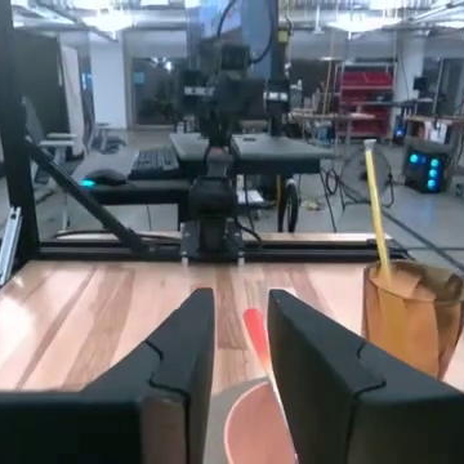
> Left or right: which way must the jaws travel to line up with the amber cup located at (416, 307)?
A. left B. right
B
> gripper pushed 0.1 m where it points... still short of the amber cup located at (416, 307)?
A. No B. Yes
B
